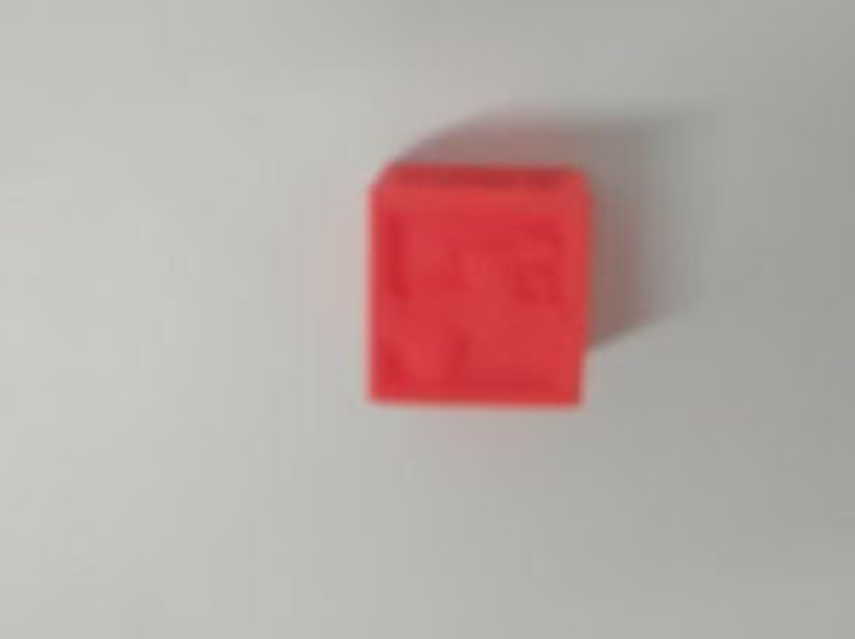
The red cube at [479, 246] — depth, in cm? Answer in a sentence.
The red cube at [479, 246] has a depth from the camera of 35.6cm.
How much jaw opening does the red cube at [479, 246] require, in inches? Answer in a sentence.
The real width of the red cube at [479, 246] is roughly 2.1in.
